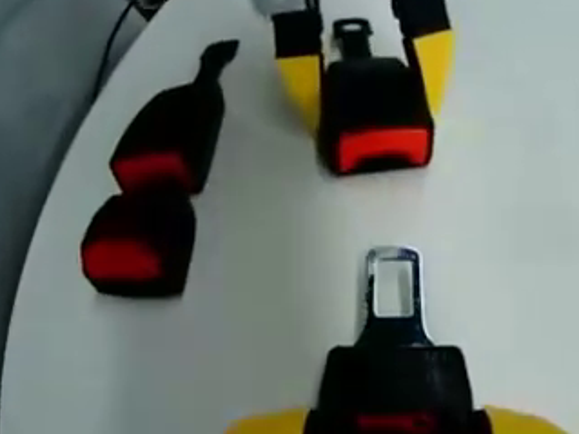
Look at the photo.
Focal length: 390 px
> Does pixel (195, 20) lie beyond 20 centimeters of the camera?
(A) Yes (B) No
(A)
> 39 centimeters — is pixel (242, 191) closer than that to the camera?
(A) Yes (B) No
(A)
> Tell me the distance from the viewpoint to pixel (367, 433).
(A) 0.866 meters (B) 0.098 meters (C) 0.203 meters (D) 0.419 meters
(B)
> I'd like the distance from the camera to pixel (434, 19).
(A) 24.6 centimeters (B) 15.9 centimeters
(B)
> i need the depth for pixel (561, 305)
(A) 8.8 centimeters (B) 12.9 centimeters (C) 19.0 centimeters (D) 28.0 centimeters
(B)
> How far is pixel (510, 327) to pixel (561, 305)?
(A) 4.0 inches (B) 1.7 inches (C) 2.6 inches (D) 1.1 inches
(D)
